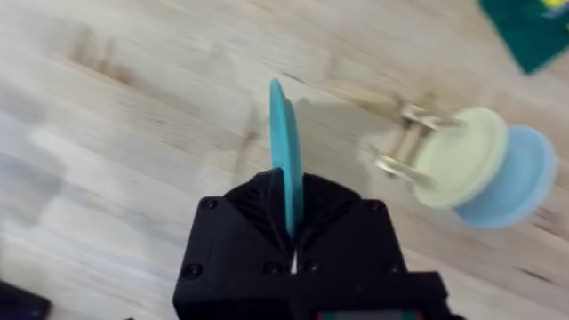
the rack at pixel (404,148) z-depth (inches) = 16
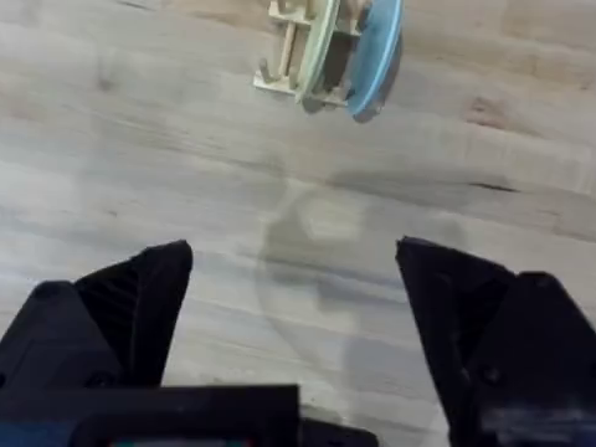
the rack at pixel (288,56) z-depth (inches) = 17
